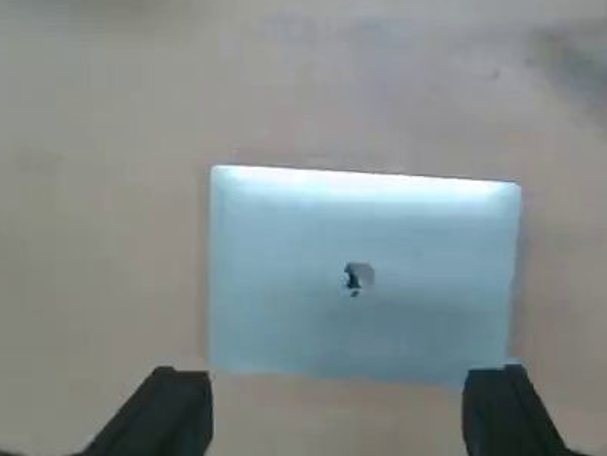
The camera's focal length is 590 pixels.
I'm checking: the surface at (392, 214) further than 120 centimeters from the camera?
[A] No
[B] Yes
A
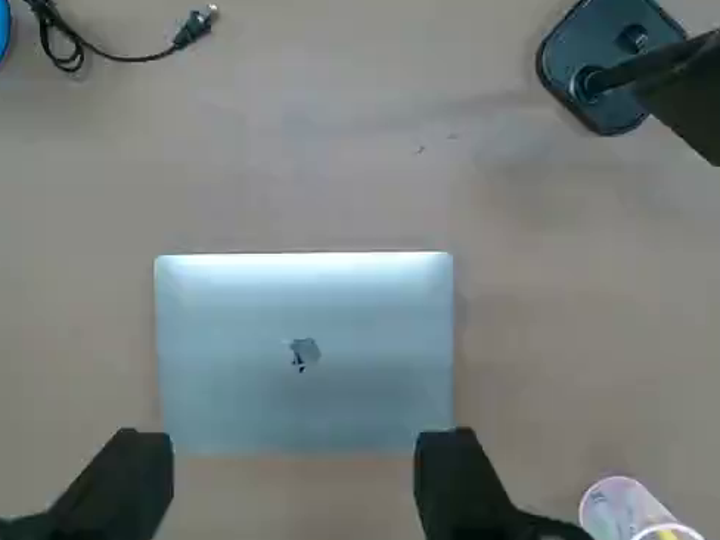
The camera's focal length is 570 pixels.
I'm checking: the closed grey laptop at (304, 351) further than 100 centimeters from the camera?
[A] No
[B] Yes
A
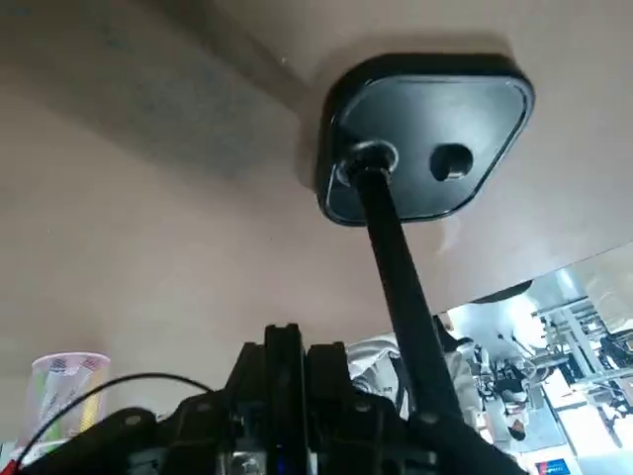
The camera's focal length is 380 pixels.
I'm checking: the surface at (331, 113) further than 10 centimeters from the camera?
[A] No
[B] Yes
B
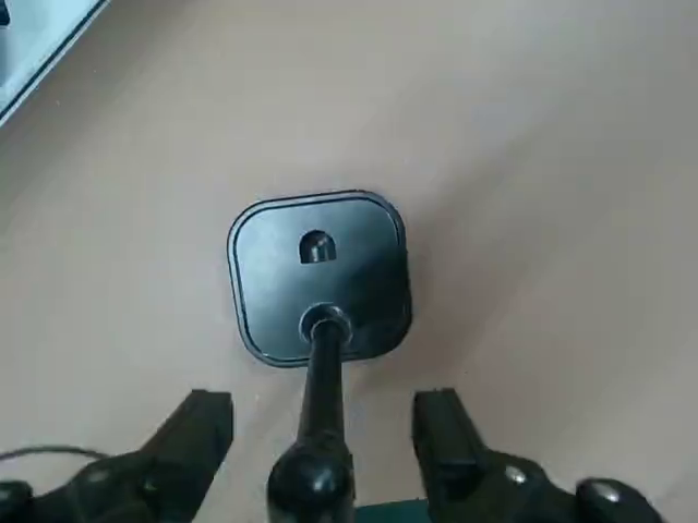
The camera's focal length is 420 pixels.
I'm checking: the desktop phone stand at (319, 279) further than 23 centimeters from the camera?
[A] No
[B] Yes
B
